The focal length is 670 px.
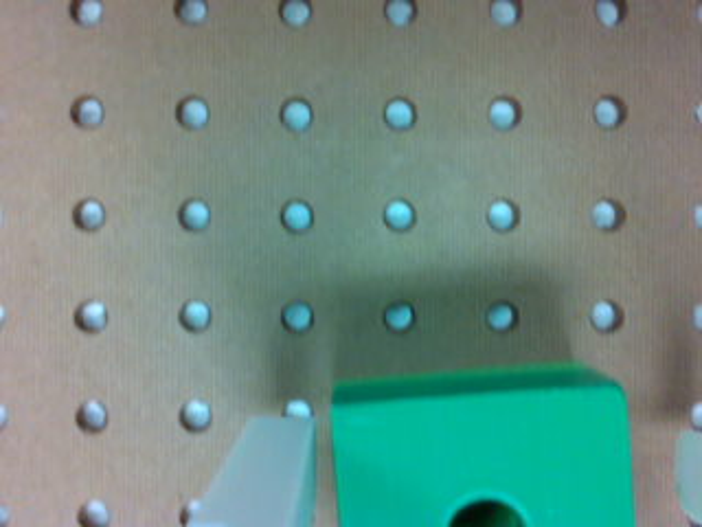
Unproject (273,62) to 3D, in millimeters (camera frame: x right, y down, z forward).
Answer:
(-19, -48, 164)

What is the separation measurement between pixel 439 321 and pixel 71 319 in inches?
3.57

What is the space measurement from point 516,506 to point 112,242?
110 mm

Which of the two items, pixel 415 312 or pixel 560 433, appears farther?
pixel 415 312

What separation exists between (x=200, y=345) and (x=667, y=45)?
135 millimetres

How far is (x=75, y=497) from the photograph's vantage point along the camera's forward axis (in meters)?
0.168

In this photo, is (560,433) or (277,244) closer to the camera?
(560,433)

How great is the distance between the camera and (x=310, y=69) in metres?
0.164

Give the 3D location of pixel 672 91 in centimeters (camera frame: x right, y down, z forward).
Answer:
(7.7, -4.1, 16.4)

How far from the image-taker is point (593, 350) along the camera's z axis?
0.166m

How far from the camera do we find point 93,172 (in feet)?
0.541

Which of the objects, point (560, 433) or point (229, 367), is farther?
point (229, 367)

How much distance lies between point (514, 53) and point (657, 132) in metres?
0.040

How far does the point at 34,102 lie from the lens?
0.539ft

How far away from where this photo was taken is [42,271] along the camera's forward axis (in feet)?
0.544

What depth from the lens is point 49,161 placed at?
0.541 ft

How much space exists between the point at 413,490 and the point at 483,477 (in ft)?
0.047

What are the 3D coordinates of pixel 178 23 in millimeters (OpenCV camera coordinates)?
(-42, -58, 163)

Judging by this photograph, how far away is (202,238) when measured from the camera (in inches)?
6.51

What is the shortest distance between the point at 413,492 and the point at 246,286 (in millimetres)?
63

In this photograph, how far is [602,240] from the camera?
16.5 centimetres
